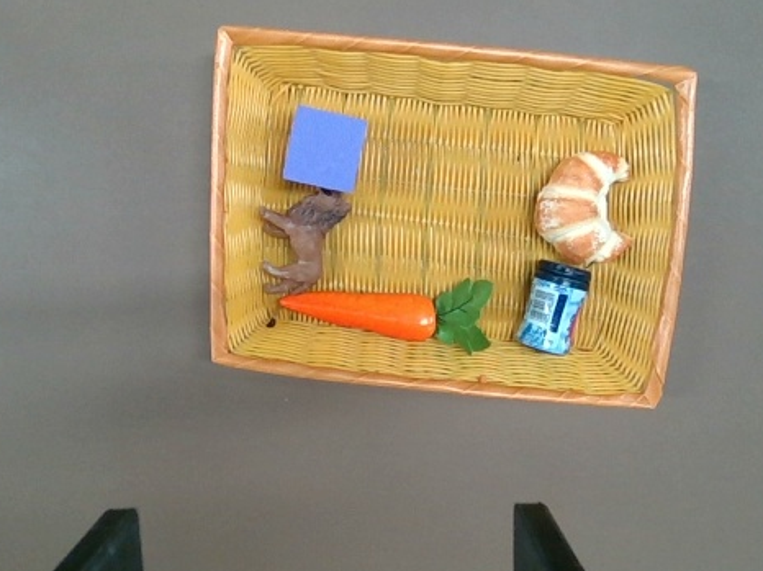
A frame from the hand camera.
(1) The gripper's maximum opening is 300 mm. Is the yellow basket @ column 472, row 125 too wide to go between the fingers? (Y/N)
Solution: Y
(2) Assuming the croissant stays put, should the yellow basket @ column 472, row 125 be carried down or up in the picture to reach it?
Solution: down
